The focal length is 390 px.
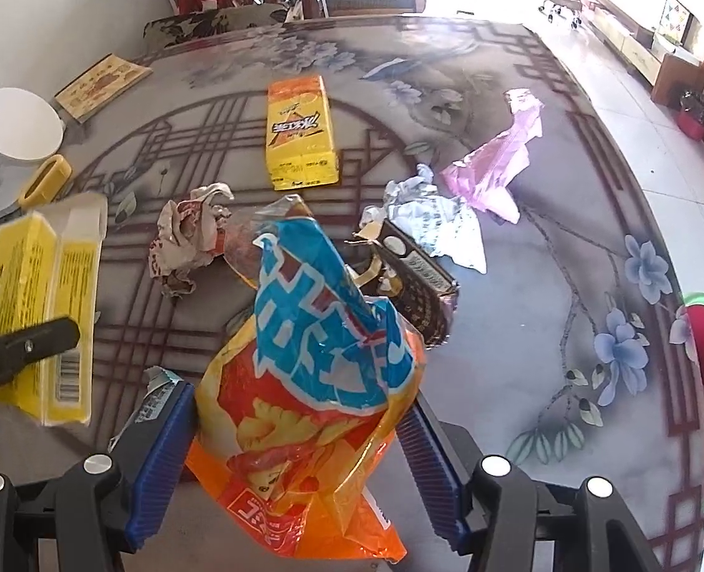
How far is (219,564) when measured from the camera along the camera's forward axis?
182mm

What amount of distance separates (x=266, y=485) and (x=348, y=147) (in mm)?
316

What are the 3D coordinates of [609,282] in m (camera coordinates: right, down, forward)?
(0.211, -0.004, 0.261)

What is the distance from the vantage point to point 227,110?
408 mm

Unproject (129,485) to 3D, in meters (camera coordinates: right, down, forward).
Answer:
(-0.044, 0.041, 0.061)

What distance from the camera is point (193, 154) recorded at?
1.215 ft

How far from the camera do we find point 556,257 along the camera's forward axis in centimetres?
27.5

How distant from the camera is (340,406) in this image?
0.090 meters

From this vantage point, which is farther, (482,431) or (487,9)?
(487,9)

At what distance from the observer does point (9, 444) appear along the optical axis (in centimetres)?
21.7

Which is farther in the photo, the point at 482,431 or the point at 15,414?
the point at 482,431

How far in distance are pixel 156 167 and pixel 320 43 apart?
12.05 inches

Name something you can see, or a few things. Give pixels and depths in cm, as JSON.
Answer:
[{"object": "flowered table", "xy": [543, 311], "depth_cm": 25.4}, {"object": "silvery wrapper", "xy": [438, 224], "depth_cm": 23.5}, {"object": "yellow carton", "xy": [300, 129], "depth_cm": 31.3}, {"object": "pink plastic bag", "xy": [500, 160], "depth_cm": 27.5}, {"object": "dark brown carton", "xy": [420, 286], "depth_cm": 22.6}, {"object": "small yellow case", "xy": [44, 180], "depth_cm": 35.0}]

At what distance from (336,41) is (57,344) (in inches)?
20.65

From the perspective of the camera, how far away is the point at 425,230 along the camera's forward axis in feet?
0.779

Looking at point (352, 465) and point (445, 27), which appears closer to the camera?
point (352, 465)

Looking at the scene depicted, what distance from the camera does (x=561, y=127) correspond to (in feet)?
1.164

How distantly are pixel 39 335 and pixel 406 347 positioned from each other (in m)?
0.167
